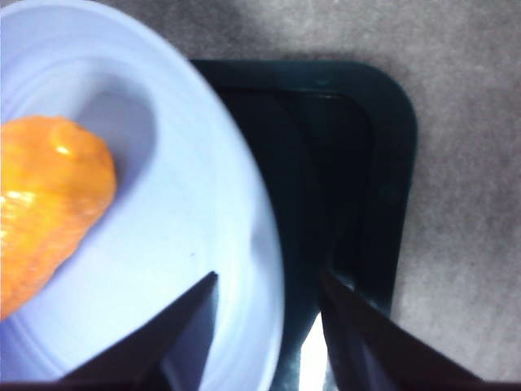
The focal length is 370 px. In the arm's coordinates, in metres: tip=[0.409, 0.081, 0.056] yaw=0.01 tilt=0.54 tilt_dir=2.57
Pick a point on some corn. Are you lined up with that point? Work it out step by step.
Corn: at (45, 220)
Spot straight below the gripper: (272, 281)
Error right in the picture ≈ -0.079 m
Error up in the picture ≈ 0.018 m
Picture right, in the arm's axes = (cos(yaw), sin(yaw)) = (cos(0.01), sin(0.01)) = (1.000, 0.010)
Picture up, in the arm's axes = (-sin(yaw), cos(yaw)) = (-0.010, 1.000)
Move = error right × picture right + error up × picture up = -0.079 × (1.000, 0.010) + 0.018 × (-0.010, 1.000) = (-0.079, 0.017) m
New position = tip + move = (0.409, 0.081) + (-0.079, 0.017) = (0.330, 0.098) m
Length of the move = √((-0.079)² + 0.017²) = 0.081 m
Lined up (within 0.02 m)? 0.081 ≥ 0.02, so no
